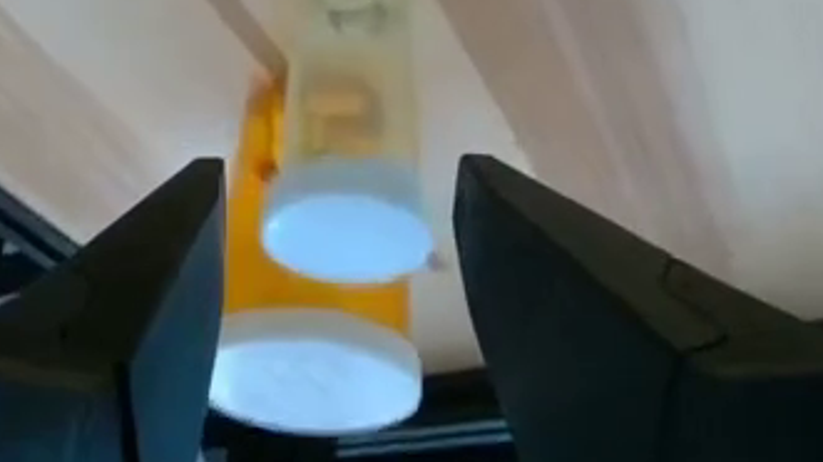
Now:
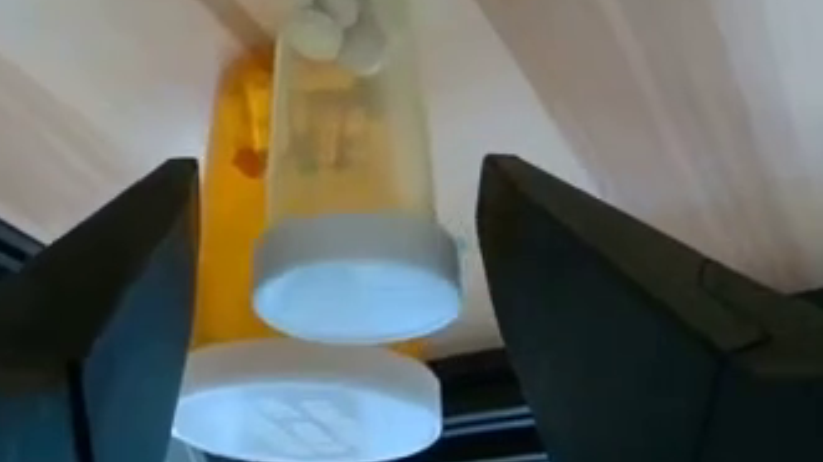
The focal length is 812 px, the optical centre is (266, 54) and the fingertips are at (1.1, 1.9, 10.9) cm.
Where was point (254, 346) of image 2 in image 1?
[264, 311]
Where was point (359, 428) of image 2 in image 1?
[348, 389]
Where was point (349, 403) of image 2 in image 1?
[341, 364]
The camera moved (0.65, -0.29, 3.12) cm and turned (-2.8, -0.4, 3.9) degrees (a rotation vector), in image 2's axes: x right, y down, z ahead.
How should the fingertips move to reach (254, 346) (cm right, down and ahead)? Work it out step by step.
Same point in image 1: (264, 311)
Lens distortion: small
Without the rotation = (264, 311) rotated by (2.8, 0.4, -3.9) degrees = (286, 267)
Parallax in y = 267 - 346 = -79 px
Pixels from centre = 267 - 54 = 213 px
Depth = (focal length * move down - pixels from centre * move ahead) / parallax = (812 * (-0.29) - 213 * 3.12) / (-79) = (-235.48 - 664.56) / (-79) = -900.04 / (-79) = 11.4 cm
Right of the camera = (x - centre x) * depth / focal length = (254 - 266) * 11.4 / 812 = -0.2 cm
Down from the camera = (y - centre y) * depth / focal length = (346 - 54) * 11.4 / 812 = 4.1 cm
From the fingertips = (right, down, depth) - fingertips = (-0.2, 4.1, 11.4) - (1.1, 1.9, 10.9) = (-1.3, 2.2, 0.5) cm
Between the fingers? no
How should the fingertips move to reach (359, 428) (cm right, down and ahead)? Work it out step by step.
Same point in image 1: (348, 389)
Lens distortion: small
Without the rotation = (348, 389) rotated by (2.8, 0.4, -3.9) degrees = (373, 337)
Parallax in y = 337 - 428 = -91 px
Pixels from centre = 337 - 54 = 283 px
Depth = (focal length * move down - pixels from centre * move ahead) / parallax = (812 * (-0.29) - 283 * 3.12) / (-91) = (-235.48 - 882.96) / (-91) = -1118.44 / (-91) = 12.3 cm
Right of the camera = (x - centre x) * depth / focal length = (359 - 266) * 12.3 / 812 = 1.4 cm
Down from the camera = (y - centre y) * depth / focal length = (428 - 54) * 12.3 / 812 = 5.7 cm
From the fingertips = (right, down, depth) - fingertips = (1.4, 5.7, 12.3) - (1.1, 1.9, 10.9) = (0.3, 3.8, 1.4) cm
Between the fingers? no
